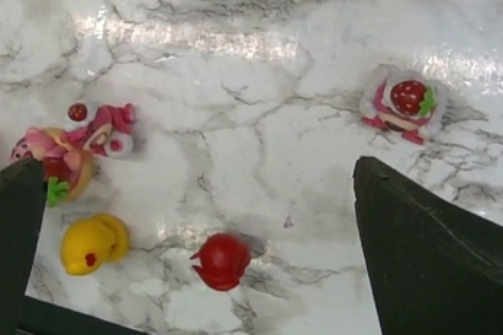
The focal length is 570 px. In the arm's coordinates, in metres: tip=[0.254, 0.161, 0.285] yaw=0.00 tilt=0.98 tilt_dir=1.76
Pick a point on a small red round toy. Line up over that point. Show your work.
Small red round toy: pixel (223, 254)
Spot straight below the gripper: (312, 151)
Error right in the image ≈ -0.055 m
Error up in the image ≈ -0.066 m
Image right, in the arm's axes = (cos(yaw), sin(yaw)) = (cos(0.00), sin(0.00)) = (1.000, 0.000)
Image up, in the arm's axes = (-sin(yaw), cos(yaw)) = (0.000, 1.000)
Move = error right × image right + error up × image up = -0.055 × (1.000, 0.000) + (-0.066) × (0.000, 1.000) = (-0.055, -0.066) m
Target = tip + move = (0.254, 0.161) + (-0.055, -0.066) = (0.199, 0.095) m
Length of the move = √((-0.055)² + (-0.066)²) = 0.086 m
Lined up before the move (within 0.02 m)? 0.086 ≥ 0.02, so no
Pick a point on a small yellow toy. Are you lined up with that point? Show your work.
Small yellow toy: pixel (94, 242)
Spot straight below the gripper: (312, 151)
Error right in the image ≈ -0.149 m
Error up in the image ≈ -0.062 m
Image right, in the arm's axes = (cos(yaw), sin(yaw)) = (cos(0.00), sin(0.00)) = (1.000, 0.000)
Image up, in the arm's axes = (-sin(yaw), cos(yaw)) = (0.000, 1.000)
Move = error right × image right + error up × image up = -0.149 × (1.000, 0.000) + (-0.062) × (0.000, 1.000) = (-0.149, -0.062) m
Target = tip + move = (0.254, 0.161) + (-0.149, -0.062) = (0.105, 0.099) m
Length of the move = √((-0.149)² + (-0.062)²) = 0.161 m
Lined up (within 0.02 m)? 0.161 ≥ 0.02, so no
